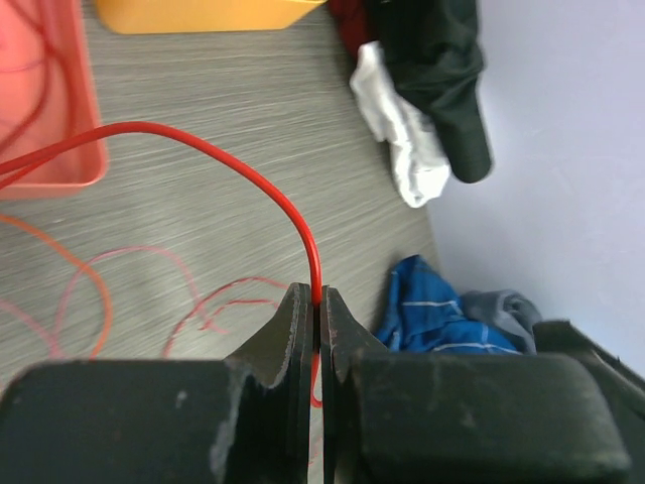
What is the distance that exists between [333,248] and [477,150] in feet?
0.579

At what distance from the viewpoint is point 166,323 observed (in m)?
0.302

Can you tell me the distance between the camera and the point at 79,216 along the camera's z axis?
0.265 meters

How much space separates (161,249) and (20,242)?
0.087 m

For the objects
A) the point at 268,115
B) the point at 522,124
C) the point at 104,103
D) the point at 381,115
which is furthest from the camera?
the point at 522,124

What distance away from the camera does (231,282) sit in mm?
340

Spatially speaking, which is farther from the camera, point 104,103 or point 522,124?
point 522,124

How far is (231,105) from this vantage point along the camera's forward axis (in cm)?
34.6

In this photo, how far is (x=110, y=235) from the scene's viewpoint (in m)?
0.278

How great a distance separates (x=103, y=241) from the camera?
0.275m

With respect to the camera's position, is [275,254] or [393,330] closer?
[275,254]

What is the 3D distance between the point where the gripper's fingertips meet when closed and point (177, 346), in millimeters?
201

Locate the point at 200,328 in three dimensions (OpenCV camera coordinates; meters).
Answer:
(-0.100, 0.068, 0.320)

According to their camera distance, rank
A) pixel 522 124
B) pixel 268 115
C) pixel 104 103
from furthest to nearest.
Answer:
pixel 522 124 > pixel 268 115 > pixel 104 103

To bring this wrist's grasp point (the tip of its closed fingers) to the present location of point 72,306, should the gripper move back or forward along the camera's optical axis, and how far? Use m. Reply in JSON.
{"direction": "forward", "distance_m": 0.111}

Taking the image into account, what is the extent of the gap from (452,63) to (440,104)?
38 mm

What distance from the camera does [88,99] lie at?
22.2 cm

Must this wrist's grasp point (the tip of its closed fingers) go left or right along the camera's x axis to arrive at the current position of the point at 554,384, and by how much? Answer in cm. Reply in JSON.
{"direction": "right", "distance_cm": 2.3}

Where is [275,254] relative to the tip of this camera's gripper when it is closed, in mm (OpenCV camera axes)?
(-41, -8, 222)

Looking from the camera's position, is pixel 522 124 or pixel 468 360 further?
pixel 522 124

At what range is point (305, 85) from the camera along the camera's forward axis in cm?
40.3

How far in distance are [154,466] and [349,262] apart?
40.9 cm

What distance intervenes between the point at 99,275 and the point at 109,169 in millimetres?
75

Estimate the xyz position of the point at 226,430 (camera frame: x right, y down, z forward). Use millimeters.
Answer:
(-8, 15, 31)

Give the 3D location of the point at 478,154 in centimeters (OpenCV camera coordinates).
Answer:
(15.6, -9.0, 39.9)

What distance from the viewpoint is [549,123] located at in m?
0.454

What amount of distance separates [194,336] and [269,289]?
0.262 ft
